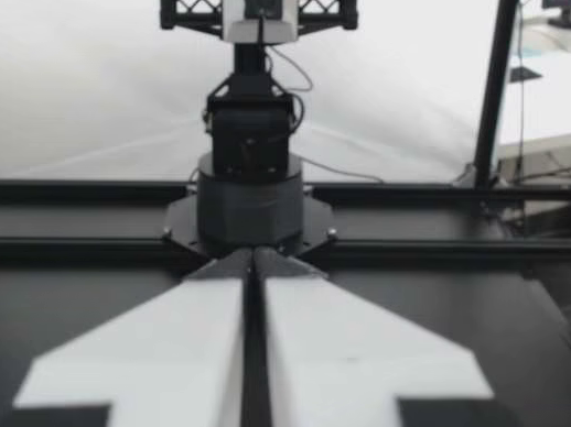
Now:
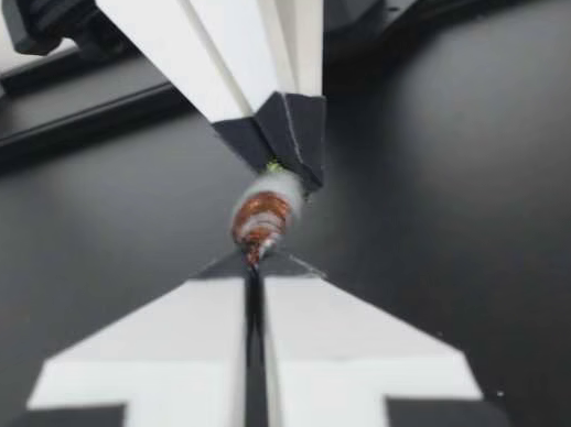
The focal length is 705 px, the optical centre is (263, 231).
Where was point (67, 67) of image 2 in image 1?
[24, 195]
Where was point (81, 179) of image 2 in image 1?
[16, 295]
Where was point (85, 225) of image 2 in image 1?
[12, 335]
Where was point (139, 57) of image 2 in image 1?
[90, 210]
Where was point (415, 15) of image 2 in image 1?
[319, 257]
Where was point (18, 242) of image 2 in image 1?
out of view
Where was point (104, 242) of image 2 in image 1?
[26, 355]
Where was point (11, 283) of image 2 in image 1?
out of view
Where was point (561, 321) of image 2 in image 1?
out of view
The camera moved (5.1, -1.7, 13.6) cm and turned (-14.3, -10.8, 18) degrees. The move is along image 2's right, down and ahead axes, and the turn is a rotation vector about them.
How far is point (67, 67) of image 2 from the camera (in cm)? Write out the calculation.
Same point in image 1: (24, 195)
Lens distortion: small
Corrected for the turn = (24, 195) rotated by (14.3, 10.8, -18) degrees = (131, 77)
Disparity in x = 131 − 67 = 64 px
Pixels from centre = 131 − 263 = -132 px
Depth = (focal length × move right − pixels from centre × move ahead) ÷ disparity = (705 × 5.1 − (-132) × 13.6) ÷ 64 = (3595.5 − (-1795.2)) ÷ 64 = 5390.7 ÷ 64 = 84.2 cm
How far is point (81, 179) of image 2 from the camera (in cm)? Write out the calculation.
Same point in image 1: (16, 295)
Lens distortion: small
Corrected for the turn = (16, 295) rotated by (14.3, 10.8, -18) degrees = (160, 171)
Disparity in x = 160 − 81 = 79 px
Pixels from centre = 160 − 263 = -103 px
Depth = (focal length × move right − pixels from centre × move ahead) ÷ disparity = (705 × 5.1 − (-103) × 13.6) ÷ 79 = (3595.5 − (-1400.8)) ÷ 79 = 4996.3 ÷ 79 = 63.2 cm
